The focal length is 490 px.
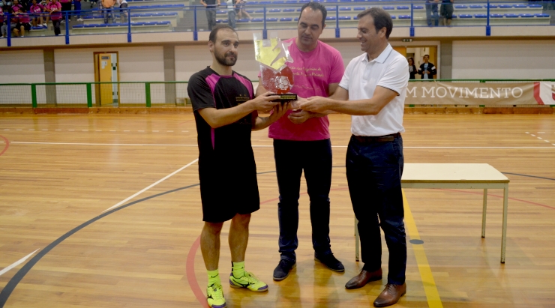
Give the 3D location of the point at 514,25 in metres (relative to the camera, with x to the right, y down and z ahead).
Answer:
(8.13, -4.43, 16.92)

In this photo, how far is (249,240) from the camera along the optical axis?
439 centimetres

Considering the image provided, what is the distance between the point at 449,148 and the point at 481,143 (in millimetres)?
951

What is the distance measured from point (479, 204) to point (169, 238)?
337 centimetres

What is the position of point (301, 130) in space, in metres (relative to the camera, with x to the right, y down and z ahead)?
(0.18, -0.17, 3.57)

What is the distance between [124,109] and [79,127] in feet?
13.7

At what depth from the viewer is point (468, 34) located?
16781mm

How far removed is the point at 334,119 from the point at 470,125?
12.5 feet

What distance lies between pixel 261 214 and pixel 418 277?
200 cm

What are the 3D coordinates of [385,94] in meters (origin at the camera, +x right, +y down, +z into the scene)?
(0.66, -0.37, 3.00)

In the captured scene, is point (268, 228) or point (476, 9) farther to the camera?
point (476, 9)

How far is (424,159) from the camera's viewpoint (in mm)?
7863

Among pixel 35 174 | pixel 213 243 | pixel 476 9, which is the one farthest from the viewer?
pixel 476 9

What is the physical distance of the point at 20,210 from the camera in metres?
5.48

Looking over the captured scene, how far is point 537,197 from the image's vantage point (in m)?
5.64

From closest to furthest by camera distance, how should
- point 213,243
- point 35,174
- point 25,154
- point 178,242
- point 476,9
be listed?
point 213,243
point 178,242
point 35,174
point 25,154
point 476,9

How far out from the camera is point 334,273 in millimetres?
3666

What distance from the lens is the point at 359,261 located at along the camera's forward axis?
12.8 feet

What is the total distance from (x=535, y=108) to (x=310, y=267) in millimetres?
13307

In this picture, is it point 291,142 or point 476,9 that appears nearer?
point 291,142

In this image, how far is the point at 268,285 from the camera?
350 centimetres

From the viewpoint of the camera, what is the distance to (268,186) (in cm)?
646

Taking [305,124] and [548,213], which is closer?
[305,124]
